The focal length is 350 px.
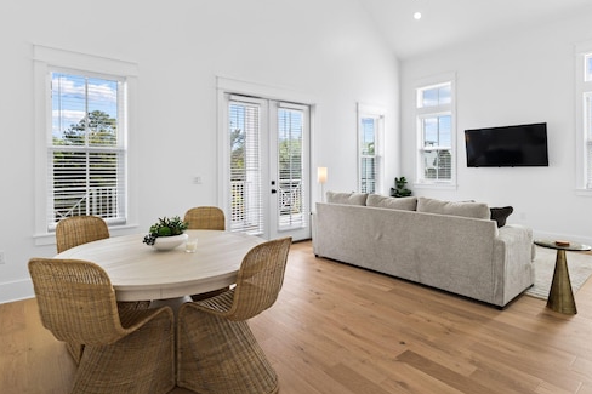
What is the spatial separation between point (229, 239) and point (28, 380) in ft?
4.63

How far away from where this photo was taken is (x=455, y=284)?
10.9ft

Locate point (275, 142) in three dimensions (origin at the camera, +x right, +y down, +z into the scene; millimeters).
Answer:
(-317, -856, 5317)

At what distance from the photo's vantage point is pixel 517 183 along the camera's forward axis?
597 centimetres

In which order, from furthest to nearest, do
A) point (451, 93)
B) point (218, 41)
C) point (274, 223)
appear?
point (451, 93)
point (274, 223)
point (218, 41)

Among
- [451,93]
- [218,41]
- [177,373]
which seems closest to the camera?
[177,373]

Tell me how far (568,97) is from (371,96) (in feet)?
10.00

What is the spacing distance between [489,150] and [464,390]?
203 inches

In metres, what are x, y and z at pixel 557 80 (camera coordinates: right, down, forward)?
(4.05, -1.82, 5.42)

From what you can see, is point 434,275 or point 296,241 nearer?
point 434,275

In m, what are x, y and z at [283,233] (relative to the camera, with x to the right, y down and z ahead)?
(-0.21, 0.56, 5.55)

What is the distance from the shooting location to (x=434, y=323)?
2.82m

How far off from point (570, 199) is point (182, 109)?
582 cm

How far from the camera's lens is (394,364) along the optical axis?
2244 millimetres

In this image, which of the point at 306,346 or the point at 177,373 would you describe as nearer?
the point at 177,373

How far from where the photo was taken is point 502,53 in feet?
19.5

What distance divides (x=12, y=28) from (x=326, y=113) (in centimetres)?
429

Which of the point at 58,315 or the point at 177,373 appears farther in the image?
the point at 177,373

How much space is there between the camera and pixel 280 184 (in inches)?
215

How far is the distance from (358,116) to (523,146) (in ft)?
8.97

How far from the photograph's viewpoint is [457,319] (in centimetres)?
289

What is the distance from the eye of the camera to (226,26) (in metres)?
4.53

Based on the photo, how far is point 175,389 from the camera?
1.98 m
